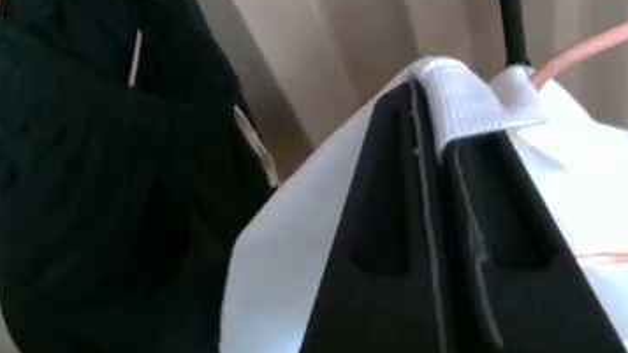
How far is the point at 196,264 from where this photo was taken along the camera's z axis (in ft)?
1.534

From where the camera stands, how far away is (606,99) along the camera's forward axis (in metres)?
1.029

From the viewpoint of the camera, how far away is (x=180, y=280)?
1.529 ft

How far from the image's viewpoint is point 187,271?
0.468m
